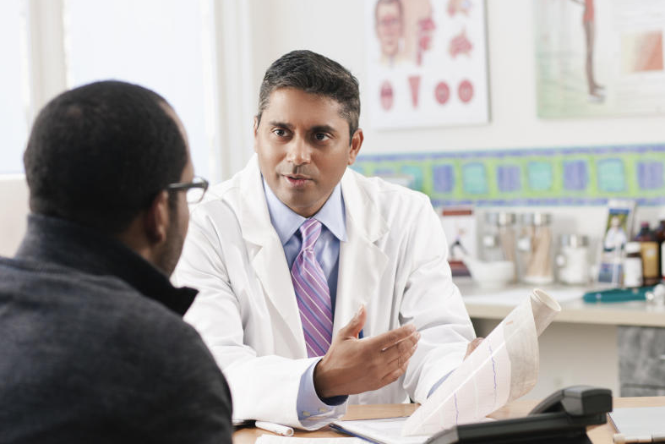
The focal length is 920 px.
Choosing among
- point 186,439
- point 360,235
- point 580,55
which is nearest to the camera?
point 186,439

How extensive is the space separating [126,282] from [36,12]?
2.40 m

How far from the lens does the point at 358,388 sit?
1.65 m

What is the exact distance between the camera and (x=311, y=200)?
85.0 inches

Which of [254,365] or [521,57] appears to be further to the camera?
[521,57]

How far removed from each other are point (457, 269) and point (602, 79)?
901 mm

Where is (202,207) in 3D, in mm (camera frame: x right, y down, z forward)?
(-314, -35, 2223)

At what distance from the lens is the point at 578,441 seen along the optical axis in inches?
52.7

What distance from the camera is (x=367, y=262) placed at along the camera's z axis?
7.21 feet

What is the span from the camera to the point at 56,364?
92 cm

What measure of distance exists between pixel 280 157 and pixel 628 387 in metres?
1.40

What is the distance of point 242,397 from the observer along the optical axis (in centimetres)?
173

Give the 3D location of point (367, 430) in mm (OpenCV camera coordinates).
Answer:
(61, 357, 1569)

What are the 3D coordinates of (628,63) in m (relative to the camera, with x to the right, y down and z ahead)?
(1.10, -0.59, 3.41)

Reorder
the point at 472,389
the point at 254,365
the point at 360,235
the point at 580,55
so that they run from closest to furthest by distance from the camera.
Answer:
the point at 472,389, the point at 254,365, the point at 360,235, the point at 580,55

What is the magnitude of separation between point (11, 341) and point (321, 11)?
10.8 feet

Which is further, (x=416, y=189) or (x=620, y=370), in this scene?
(x=416, y=189)

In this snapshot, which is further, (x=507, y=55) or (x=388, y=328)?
(x=507, y=55)

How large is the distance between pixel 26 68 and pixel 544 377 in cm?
222

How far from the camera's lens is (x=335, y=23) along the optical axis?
404cm

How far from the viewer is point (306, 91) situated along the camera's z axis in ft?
7.01

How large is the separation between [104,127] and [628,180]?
9.06ft

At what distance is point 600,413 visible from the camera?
132cm
